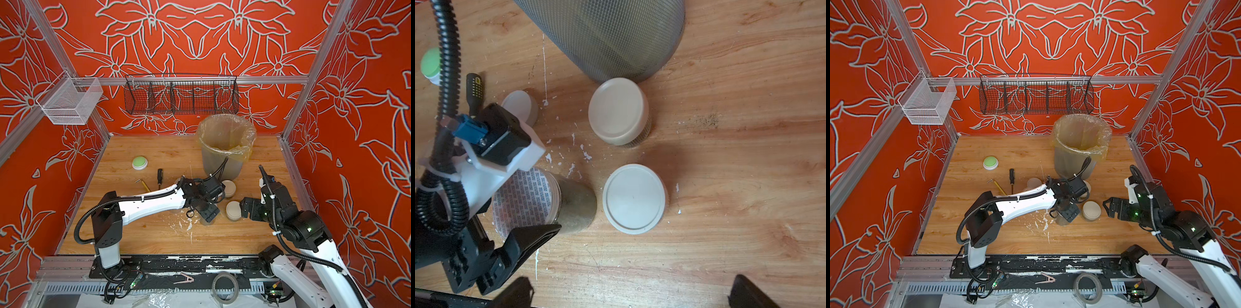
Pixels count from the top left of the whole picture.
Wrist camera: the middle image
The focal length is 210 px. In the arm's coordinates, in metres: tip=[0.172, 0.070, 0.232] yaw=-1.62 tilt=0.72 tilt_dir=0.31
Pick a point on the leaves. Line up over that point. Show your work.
Leaves: pixel (578, 205)
Spot straight below the gripper: (677, 237)
Offset right in the picture ≈ -0.123 m
Offset up in the picture ≈ 0.040 m
Picture right, in the arm's axes = (cos(yaw), sin(yaw)) = (cos(-1.62), sin(-1.62)) = (-0.049, -0.999)
Picture up, in the arm's axes = (-sin(yaw), cos(yaw)) = (0.999, -0.049)
Move = offset right × picture right + offset up × picture up = -0.123 × (-0.049, -0.999) + 0.040 × (0.999, -0.049) = (0.046, 0.121) m
New position = tip + move = (0.172, 0.070) + (0.046, 0.121) = (0.218, 0.191) m
Distance to move = √(0.046² + 0.121²) = 0.129 m
Lined up already (within 0.02 m)? 0.129 ≥ 0.02, so no
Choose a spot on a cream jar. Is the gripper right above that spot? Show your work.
Cream jar: pixel (632, 199)
Spot straight below the gripper: (677, 237)
Offset right in the picture ≈ -0.045 m
Offset up in the picture ≈ 0.047 m
Picture right, in the arm's axes = (cos(yaw), sin(yaw)) = (cos(-1.62), sin(-1.62)) = (-0.049, -0.999)
Picture up, in the arm's axes = (-sin(yaw), cos(yaw)) = (0.999, -0.049)
Move = offset right × picture right + offset up × picture up = -0.045 × (-0.049, -0.999) + 0.047 × (0.999, -0.049) = (0.049, 0.043) m
New position = tip + move = (0.172, 0.070) + (0.049, 0.043) = (0.221, 0.113) m
Distance to move = √(0.049² + 0.043²) = 0.065 m
Lined up (within 0.02 m)? 0.065 ≥ 0.02, so no
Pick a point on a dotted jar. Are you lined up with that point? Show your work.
Dotted jar: pixel (525, 199)
Spot straight below the gripper: (677, 237)
Offset right in the picture ≈ -0.155 m
Offset up in the picture ≈ 0.044 m
Picture right, in the arm's axes = (cos(yaw), sin(yaw)) = (cos(-1.62), sin(-1.62)) = (-0.049, -0.999)
Picture up, in the arm's axes = (-sin(yaw), cos(yaw)) = (0.999, -0.049)
Move = offset right × picture right + offset up × picture up = -0.155 × (-0.049, -0.999) + 0.044 × (0.999, -0.049) = (0.052, 0.153) m
New position = tip + move = (0.172, 0.070) + (0.052, 0.153) = (0.224, 0.223) m
Distance to move = √(0.052² + 0.153²) = 0.162 m
Lined up (within 0.02 m)? 0.162 ≥ 0.02, so no
